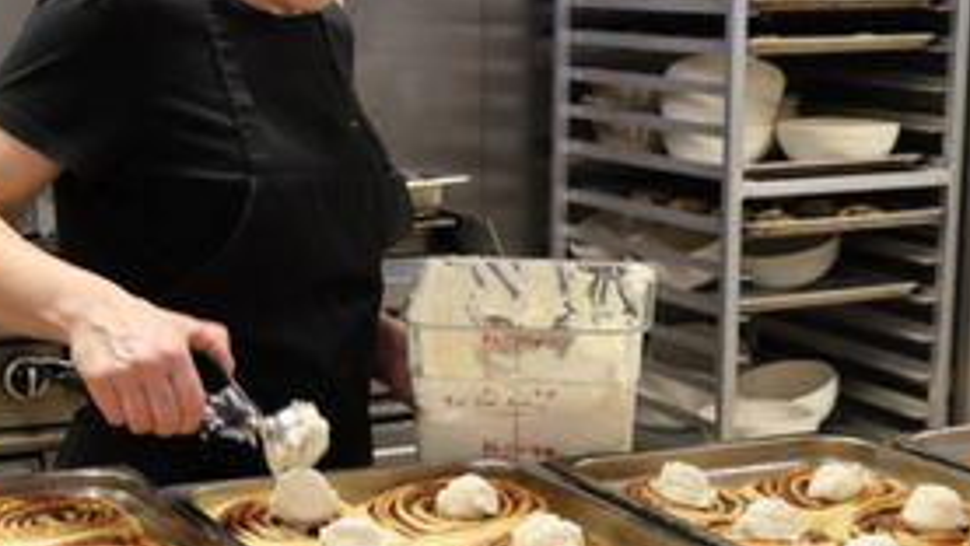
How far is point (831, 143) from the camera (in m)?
3.57
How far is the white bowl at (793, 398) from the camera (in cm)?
382.2
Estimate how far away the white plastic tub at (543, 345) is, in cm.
192.9
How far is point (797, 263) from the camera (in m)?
3.67
